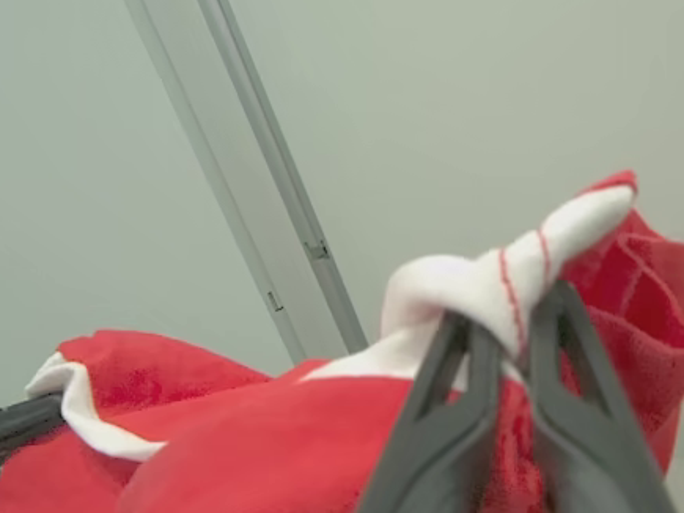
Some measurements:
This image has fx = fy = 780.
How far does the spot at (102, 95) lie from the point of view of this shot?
47.1 in

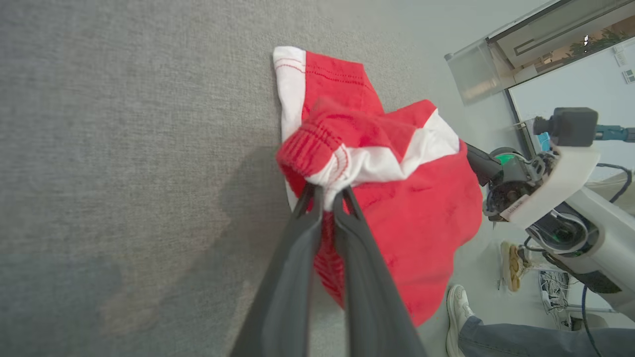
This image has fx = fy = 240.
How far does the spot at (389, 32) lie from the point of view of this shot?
14.1 in

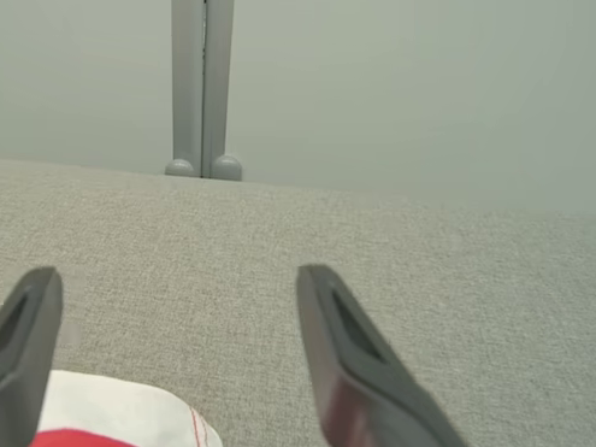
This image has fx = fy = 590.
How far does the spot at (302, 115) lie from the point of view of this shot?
29.0 in

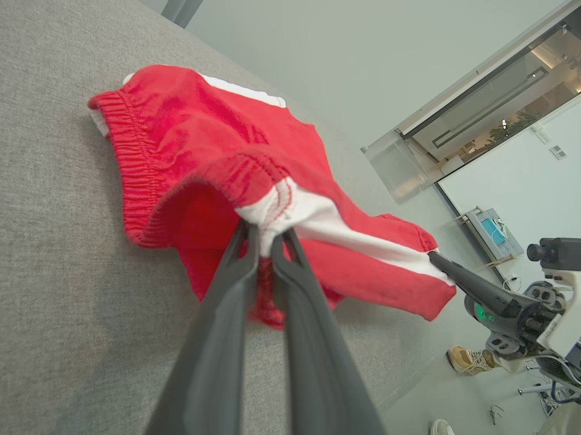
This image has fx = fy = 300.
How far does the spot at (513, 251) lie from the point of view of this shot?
115.7 in

